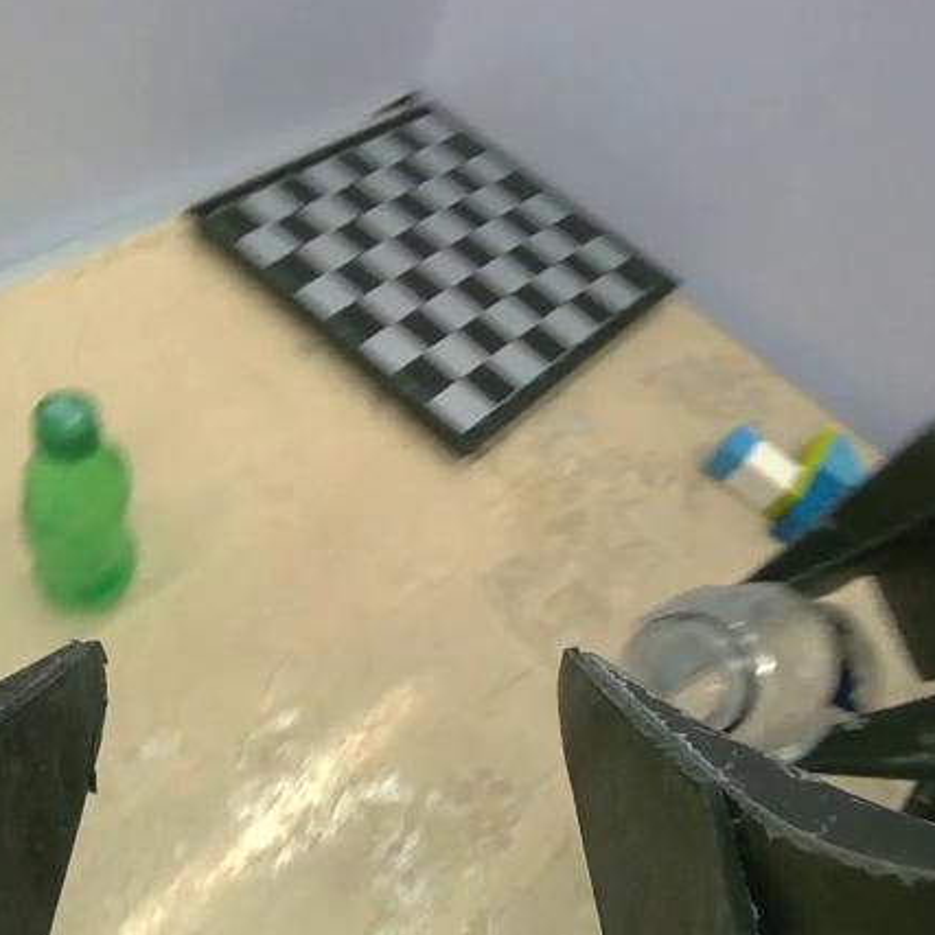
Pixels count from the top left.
the green cap from gripper fingertips = 29 centimetres
the green bottle from gripper fingertips = 30 centimetres
